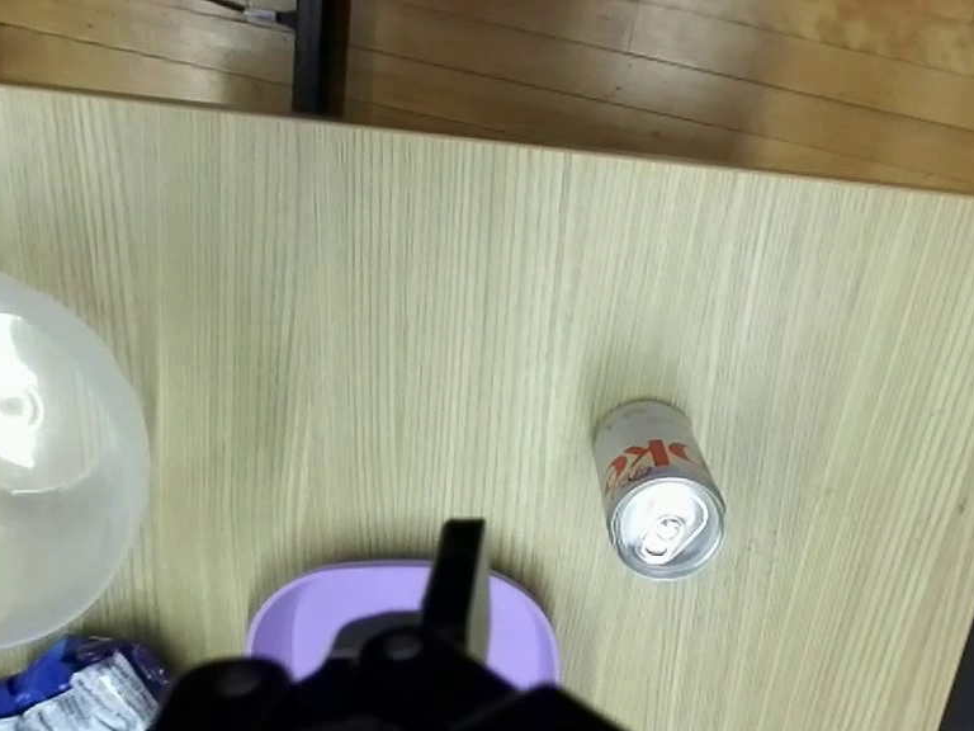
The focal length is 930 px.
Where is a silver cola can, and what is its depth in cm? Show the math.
Location: (660, 493)
Endpoints: (603, 499), (712, 478)
Span in pixels = sqrt((712 - 603)**2 + (499 - 478)**2) = 111 px
Actual span ~ 5.2 cm
Distance = focal length * actual span / span in pixels = 930 * 5.2 / 111 = 43.6 cm
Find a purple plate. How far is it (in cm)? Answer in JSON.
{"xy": [337, 594], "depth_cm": 55.8}
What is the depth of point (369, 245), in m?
0.480
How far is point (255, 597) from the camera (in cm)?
55.9
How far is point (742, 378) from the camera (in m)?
0.512
